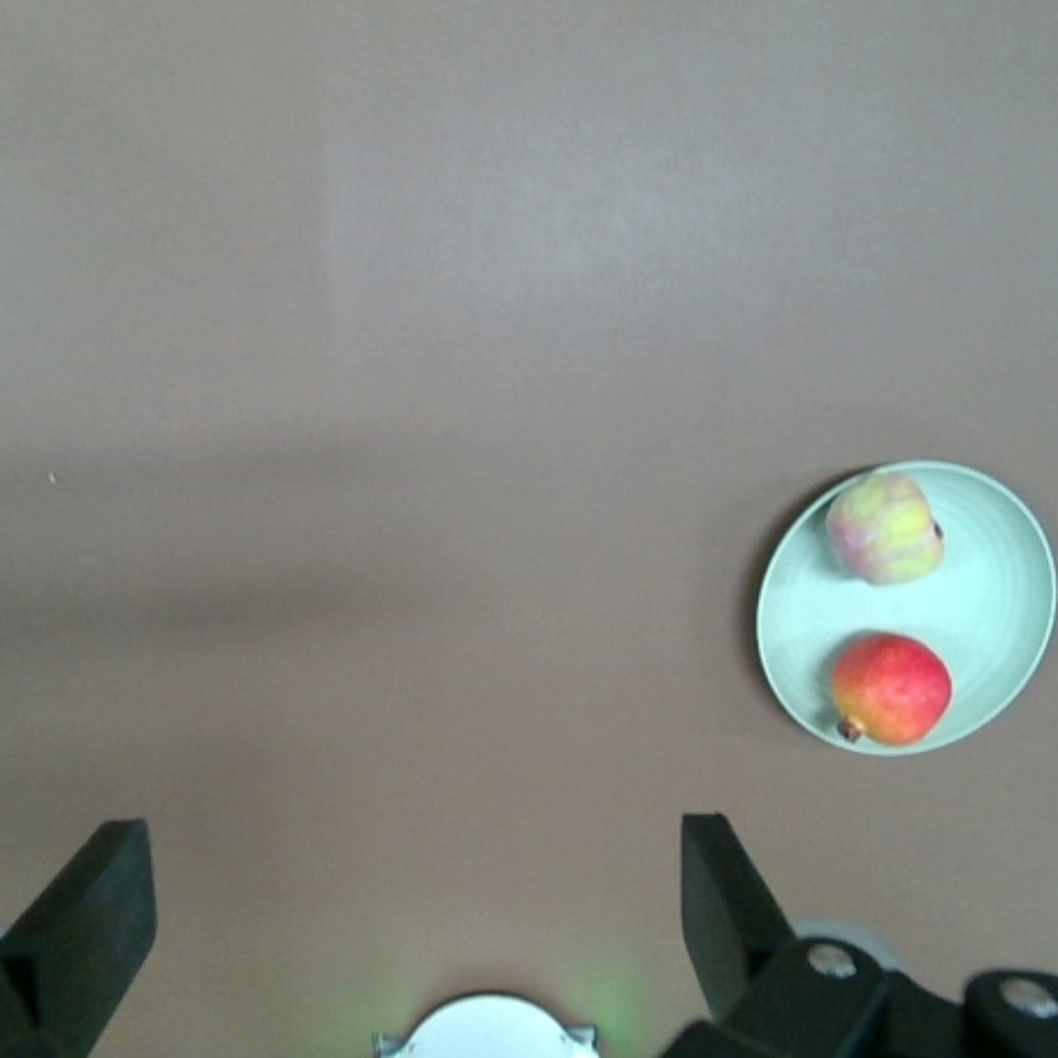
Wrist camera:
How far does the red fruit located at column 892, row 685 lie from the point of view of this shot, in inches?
24.3 inches.
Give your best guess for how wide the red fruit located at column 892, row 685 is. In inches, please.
3.0 inches.
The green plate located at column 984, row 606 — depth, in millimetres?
675 millimetres.
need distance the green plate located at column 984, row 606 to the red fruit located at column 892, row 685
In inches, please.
4.8 inches.
